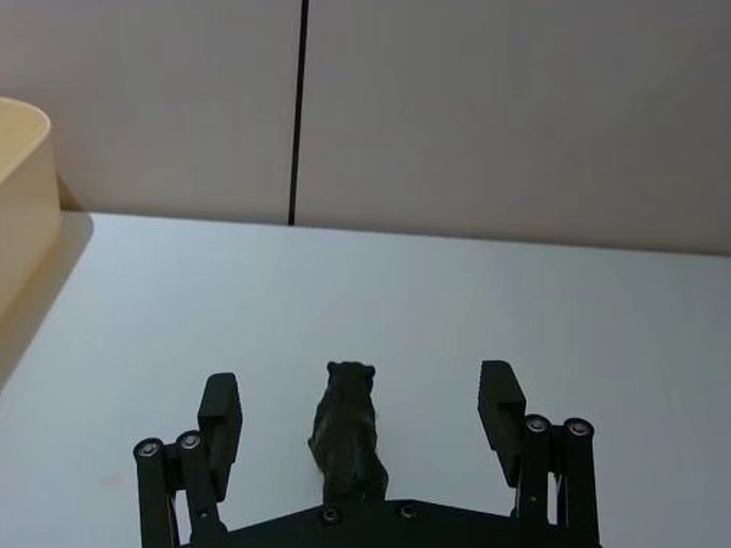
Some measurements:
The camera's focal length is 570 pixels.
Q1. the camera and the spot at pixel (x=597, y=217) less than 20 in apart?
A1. yes

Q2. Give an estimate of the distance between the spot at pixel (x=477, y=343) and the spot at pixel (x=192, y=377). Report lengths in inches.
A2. 6.5 in

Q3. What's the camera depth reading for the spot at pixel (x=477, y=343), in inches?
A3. 13.5 in

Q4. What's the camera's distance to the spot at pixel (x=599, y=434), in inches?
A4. 11.8 in

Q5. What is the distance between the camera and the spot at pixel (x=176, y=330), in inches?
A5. 12.5 in

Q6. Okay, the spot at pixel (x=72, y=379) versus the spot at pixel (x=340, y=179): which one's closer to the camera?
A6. the spot at pixel (x=72, y=379)

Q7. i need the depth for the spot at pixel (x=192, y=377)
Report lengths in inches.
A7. 11.6 in

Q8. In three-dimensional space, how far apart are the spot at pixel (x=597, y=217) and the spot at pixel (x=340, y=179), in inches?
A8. 7.7 in

